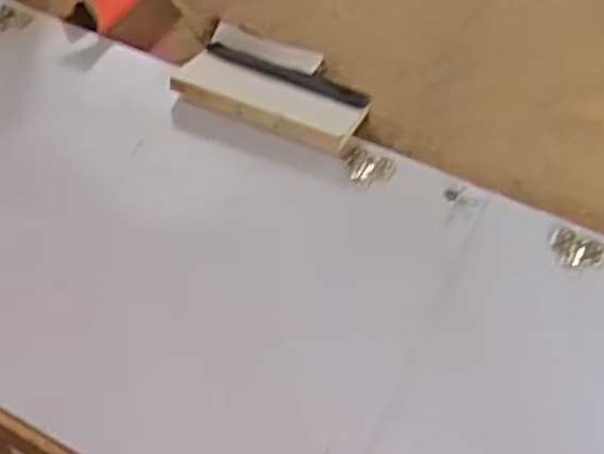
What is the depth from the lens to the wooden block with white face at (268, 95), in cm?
88.1
